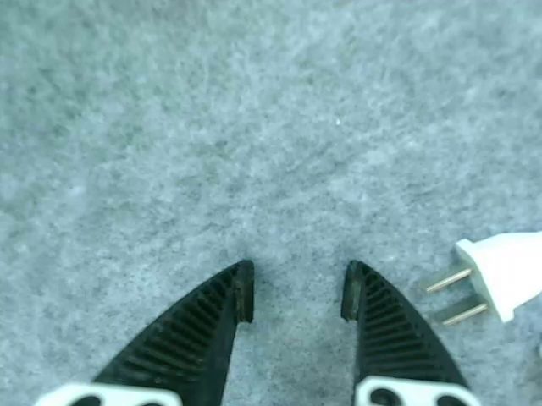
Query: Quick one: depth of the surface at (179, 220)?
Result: 159 mm
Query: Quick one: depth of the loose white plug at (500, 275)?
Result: 131 mm
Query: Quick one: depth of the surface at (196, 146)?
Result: 151 mm
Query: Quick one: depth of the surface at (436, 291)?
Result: 153 mm
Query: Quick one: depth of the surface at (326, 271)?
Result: 157 mm
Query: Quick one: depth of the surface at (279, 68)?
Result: 141 mm
